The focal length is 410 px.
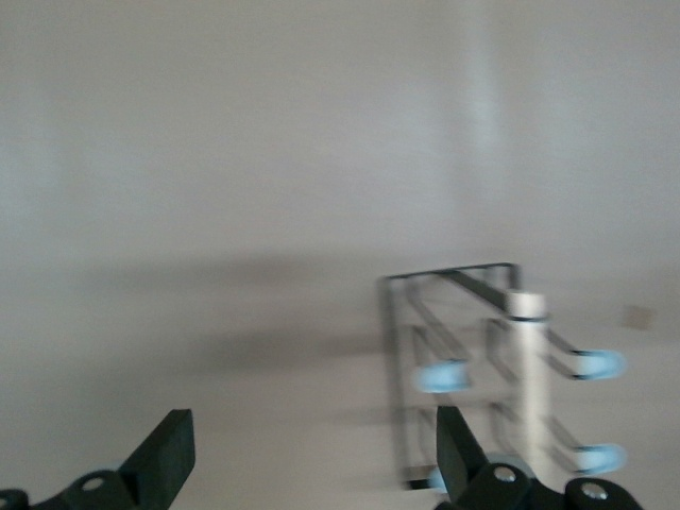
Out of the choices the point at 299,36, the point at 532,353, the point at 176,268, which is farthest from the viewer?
the point at 176,268

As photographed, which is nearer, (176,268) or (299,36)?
(299,36)

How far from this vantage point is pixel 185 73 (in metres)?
0.384

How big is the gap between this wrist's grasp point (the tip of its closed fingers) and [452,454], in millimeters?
58

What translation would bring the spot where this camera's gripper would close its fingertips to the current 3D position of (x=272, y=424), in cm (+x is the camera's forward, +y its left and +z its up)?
(26.5, 6.4, -11.0)

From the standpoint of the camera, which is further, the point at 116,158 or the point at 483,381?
the point at 483,381

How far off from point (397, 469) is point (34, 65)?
1.756 feet

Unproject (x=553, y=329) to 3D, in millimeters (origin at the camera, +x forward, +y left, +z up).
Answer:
(417, -214, -72)

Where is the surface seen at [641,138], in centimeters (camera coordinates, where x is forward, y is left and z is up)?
(39.3, -28.7, 11.7)

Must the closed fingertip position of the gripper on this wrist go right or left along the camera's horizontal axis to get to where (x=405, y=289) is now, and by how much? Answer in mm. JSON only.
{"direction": "right", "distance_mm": 72}

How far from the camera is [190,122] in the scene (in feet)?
1.277

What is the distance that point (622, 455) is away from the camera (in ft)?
1.430

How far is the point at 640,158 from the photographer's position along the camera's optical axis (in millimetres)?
396

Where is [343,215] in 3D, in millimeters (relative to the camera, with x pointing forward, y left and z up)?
(402, 0, 43)

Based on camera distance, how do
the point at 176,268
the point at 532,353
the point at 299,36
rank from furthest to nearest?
the point at 176,268 → the point at 299,36 → the point at 532,353

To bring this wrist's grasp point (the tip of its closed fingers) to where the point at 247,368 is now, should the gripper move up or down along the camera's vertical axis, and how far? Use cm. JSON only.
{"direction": "down", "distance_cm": 4.9}

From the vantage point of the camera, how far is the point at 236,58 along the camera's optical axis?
0.382m

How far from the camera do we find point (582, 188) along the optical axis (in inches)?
15.71

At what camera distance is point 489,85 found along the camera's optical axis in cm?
38.7

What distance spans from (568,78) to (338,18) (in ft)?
0.735

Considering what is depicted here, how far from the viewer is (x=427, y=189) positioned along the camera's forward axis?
1.309ft

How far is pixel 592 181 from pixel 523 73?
0.123 metres

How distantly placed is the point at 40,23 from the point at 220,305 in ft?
1.008

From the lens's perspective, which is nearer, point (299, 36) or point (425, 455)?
point (299, 36)

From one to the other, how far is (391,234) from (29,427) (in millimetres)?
427

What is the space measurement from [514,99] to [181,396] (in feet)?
1.458

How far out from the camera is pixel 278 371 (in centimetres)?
42.2
